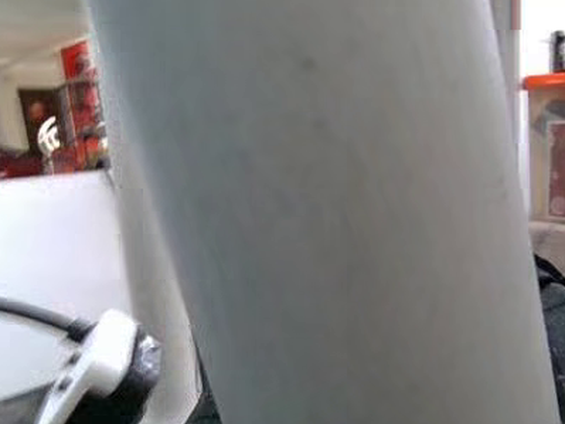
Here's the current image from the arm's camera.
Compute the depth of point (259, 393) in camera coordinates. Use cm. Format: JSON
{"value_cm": 5.4}
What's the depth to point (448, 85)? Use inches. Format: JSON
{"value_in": 2.1}
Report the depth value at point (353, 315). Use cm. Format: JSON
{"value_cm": 5.1}
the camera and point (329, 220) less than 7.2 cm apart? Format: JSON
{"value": true}
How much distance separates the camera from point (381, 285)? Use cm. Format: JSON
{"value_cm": 5.1}
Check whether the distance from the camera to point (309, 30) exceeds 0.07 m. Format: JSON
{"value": false}
